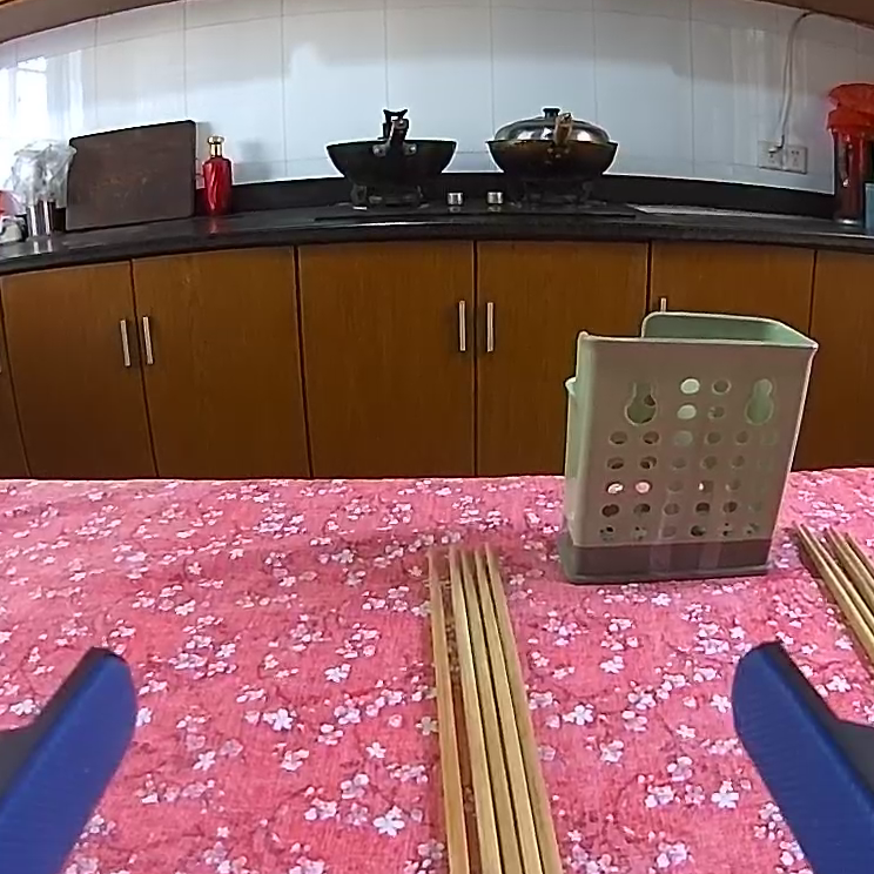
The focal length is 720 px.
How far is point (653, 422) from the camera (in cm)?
36.8
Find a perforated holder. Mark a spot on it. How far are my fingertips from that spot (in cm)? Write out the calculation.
Where the fingertips would meet: pixel (437, 644), depth ≈ 13.1 cm
Perforated holder: pixel (686, 412), depth ≈ 36.8 cm
Forward = object depth − fingertip depth = 36.8 − 13.1 = 23.7 cm
Right of the fingertips ≈ 13.2 cm
Down from the fingertips ≈ -5.8 cm
Distance = √(forward² + right² + down²) = √(23.7² + 13.2² + (-5.8)²) = 27.7 cm
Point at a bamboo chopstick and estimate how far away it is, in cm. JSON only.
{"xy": [438, 624], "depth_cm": 36.4}
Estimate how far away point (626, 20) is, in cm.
179.6
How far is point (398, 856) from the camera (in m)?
0.230
